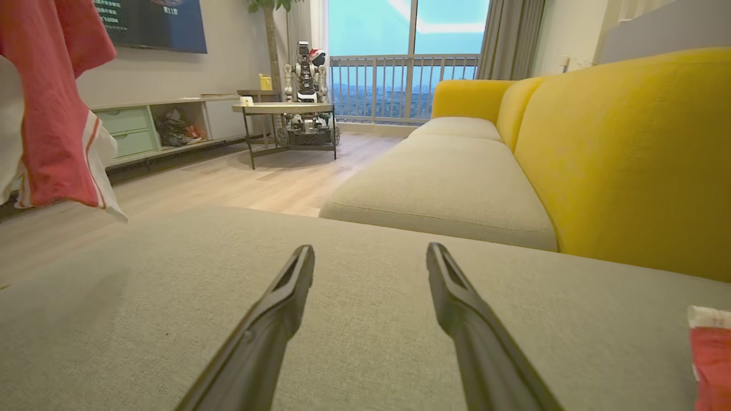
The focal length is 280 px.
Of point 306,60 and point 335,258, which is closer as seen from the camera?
point 335,258

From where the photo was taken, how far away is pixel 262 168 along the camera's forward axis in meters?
2.275

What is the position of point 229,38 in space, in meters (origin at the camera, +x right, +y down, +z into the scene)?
(-1.423, -1.993, 2.891)

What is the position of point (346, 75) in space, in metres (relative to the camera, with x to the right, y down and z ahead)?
(-0.279, -2.180, 3.993)

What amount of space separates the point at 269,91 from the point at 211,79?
1.836 ft

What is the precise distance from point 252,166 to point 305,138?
2.935 feet

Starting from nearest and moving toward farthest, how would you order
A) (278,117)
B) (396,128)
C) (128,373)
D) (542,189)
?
1. (128,373)
2. (542,189)
3. (278,117)
4. (396,128)

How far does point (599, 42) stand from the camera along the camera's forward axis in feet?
4.505

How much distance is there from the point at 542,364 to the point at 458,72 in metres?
4.021

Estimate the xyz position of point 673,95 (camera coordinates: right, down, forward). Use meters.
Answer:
(0.469, -0.203, 0.403)

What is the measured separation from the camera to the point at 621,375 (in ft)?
0.740

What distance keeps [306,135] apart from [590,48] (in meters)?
2.407

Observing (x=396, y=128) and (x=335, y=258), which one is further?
(x=396, y=128)

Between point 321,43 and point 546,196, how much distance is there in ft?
13.333

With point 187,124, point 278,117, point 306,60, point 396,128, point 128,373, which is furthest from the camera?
point 396,128

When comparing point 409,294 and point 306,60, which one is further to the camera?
point 306,60

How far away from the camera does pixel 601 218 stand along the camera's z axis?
1.669ft

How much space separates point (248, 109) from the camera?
81.66 inches

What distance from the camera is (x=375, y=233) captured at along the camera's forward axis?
1.550ft

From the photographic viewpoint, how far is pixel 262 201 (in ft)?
5.316

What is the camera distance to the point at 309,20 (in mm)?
3711

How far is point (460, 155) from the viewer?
108.0cm

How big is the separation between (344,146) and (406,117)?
1.355 m
